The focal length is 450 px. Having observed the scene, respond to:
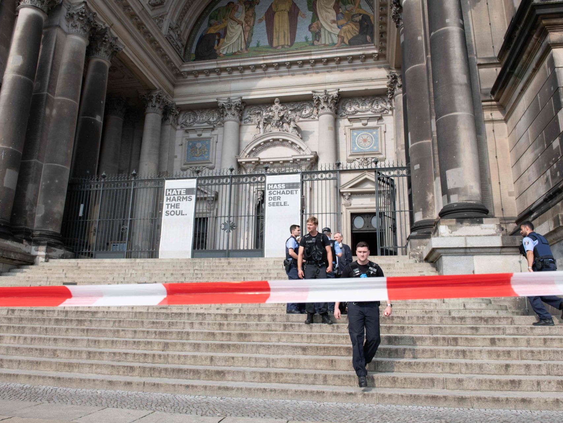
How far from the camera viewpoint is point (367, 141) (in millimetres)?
20501

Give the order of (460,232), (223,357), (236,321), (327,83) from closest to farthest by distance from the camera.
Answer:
1. (223,357)
2. (236,321)
3. (460,232)
4. (327,83)

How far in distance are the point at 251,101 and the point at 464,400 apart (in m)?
19.3

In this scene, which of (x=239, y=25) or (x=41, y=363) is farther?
(x=239, y=25)

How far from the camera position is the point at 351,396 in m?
4.50

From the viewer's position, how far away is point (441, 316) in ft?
21.8

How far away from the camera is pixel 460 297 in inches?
188

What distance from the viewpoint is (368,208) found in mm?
19066

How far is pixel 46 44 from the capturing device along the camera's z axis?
14504mm

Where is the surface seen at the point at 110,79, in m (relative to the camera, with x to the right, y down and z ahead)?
(-7.80, -6.05, 20.64)

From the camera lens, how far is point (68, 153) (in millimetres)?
14075

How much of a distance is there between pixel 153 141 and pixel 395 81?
11379 millimetres

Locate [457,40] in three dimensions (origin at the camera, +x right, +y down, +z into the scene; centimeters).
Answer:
(418, -404, 1065)

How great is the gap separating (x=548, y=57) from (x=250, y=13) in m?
17.5

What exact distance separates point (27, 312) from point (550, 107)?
34.3 ft

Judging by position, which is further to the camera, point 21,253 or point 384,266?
point 21,253

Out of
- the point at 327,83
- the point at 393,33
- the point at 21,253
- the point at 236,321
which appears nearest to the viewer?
the point at 236,321

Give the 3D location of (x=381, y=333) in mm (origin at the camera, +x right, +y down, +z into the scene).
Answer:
(1359, 1650, 6080)

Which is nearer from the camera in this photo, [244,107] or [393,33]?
[393,33]

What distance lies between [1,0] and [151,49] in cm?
617

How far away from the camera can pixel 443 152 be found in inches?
402

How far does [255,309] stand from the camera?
7637 millimetres

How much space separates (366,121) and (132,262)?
510 inches
